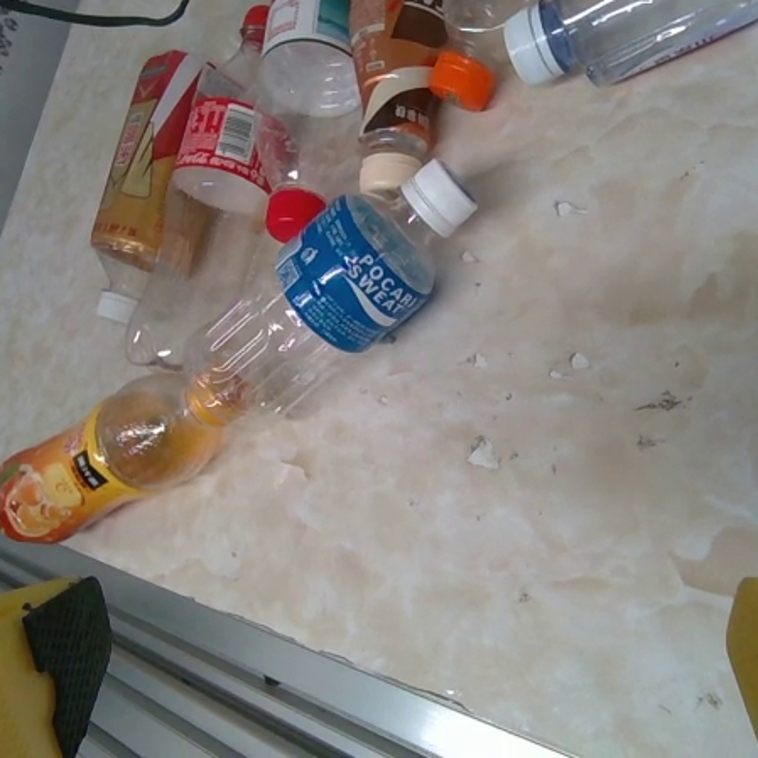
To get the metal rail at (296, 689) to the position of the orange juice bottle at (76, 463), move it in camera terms 0.133 m left, 0.099 m up and 0.055 m forward.
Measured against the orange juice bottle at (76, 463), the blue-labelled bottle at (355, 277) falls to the right in the image.
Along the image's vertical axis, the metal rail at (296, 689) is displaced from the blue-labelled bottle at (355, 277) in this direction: down.
